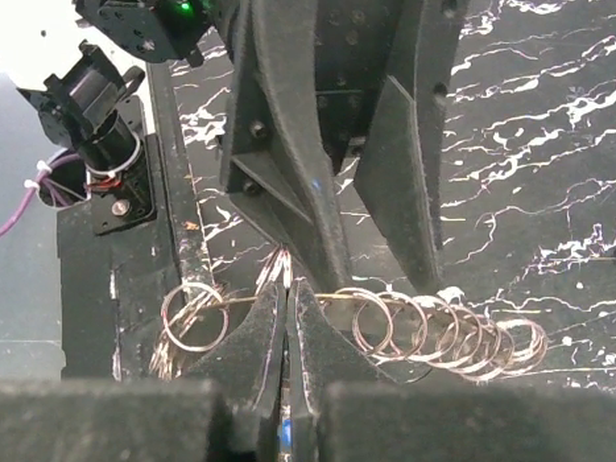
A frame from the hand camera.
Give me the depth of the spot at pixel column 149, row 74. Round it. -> 0.67 m
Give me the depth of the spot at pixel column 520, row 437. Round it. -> 0.03 m
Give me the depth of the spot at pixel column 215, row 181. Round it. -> 0.55 m
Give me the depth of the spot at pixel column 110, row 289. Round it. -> 0.50 m
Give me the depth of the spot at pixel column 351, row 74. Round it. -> 0.21 m
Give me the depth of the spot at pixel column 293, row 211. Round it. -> 0.21 m
